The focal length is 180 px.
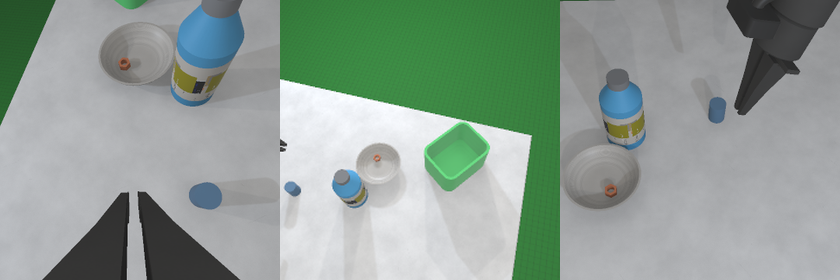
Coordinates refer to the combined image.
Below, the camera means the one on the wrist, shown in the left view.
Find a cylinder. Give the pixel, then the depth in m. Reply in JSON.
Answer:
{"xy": [205, 195], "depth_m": 0.190}

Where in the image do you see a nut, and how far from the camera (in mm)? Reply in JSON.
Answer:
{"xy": [123, 61], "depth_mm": 280}

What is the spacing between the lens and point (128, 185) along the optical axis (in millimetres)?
233

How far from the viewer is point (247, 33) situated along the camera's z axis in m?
0.29

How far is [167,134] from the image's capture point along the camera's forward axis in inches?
9.80

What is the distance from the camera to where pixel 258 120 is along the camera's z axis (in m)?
0.24

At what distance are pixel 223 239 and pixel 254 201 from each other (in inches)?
2.20

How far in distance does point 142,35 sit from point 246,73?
16.5 cm

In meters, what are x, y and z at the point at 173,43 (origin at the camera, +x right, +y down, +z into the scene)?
(0.046, -0.136, 0.263)

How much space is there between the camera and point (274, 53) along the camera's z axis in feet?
0.90

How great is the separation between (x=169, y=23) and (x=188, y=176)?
0.810 ft

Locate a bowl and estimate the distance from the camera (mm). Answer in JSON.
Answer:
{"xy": [140, 51], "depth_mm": 288}

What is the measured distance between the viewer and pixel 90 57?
0.974 ft

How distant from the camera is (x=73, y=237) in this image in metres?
0.22

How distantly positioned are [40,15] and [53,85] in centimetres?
150.8

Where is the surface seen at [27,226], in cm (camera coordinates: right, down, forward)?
(-14.1, 10.9, 22.7)

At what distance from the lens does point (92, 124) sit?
0.26 metres

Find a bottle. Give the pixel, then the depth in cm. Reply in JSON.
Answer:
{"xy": [205, 50], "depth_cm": 16.7}
